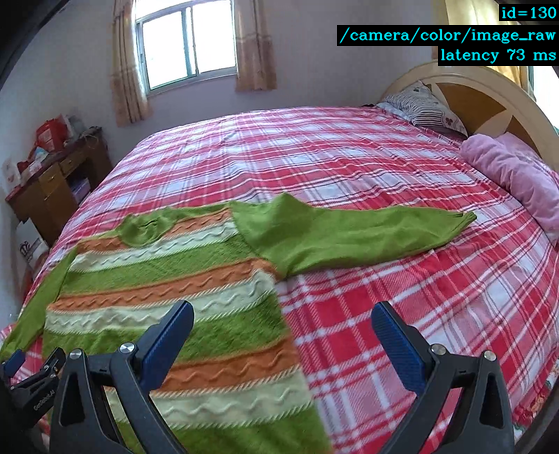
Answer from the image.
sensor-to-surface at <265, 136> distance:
76.1 cm
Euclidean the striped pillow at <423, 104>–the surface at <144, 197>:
148.7 cm
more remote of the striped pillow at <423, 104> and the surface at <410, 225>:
the striped pillow at <423, 104>
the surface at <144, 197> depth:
48.5 cm
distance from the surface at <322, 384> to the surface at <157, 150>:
103.5 cm
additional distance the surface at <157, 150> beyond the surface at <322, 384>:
62.4 cm
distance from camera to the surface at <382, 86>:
177.6 cm
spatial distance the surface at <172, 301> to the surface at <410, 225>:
41.4 cm
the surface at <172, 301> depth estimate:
25.9 cm
